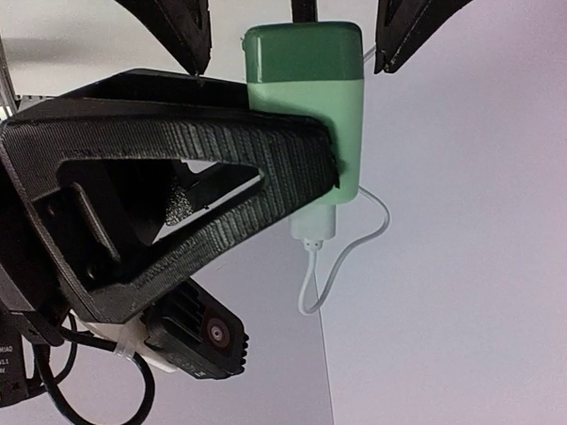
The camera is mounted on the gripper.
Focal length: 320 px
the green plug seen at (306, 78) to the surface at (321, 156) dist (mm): 18
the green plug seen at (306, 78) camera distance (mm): 66
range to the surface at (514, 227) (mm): 366
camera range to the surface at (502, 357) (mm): 357
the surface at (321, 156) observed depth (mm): 68
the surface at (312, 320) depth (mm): 751
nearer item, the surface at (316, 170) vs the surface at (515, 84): surface at (316, 170)
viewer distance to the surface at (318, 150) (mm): 67
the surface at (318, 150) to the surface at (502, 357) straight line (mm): 481
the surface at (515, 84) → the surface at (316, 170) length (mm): 472
